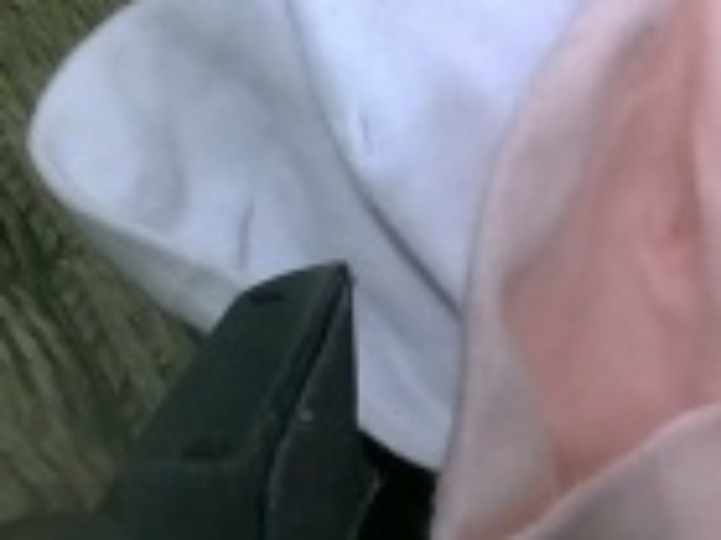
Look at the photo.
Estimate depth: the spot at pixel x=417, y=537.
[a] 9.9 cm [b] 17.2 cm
b
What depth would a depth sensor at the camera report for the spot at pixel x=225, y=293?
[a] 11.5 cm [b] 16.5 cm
b
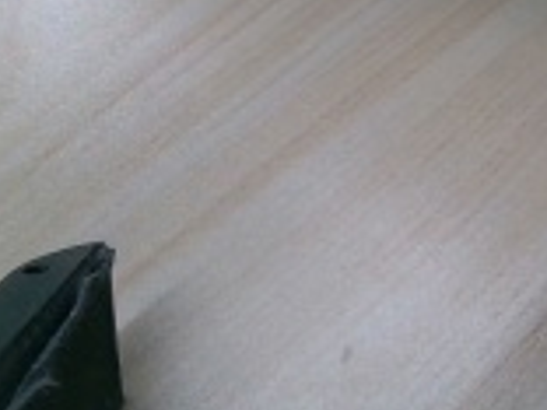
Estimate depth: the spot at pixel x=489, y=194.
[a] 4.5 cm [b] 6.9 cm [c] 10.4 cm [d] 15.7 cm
d
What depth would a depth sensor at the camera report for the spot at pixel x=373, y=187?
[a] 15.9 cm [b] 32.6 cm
a
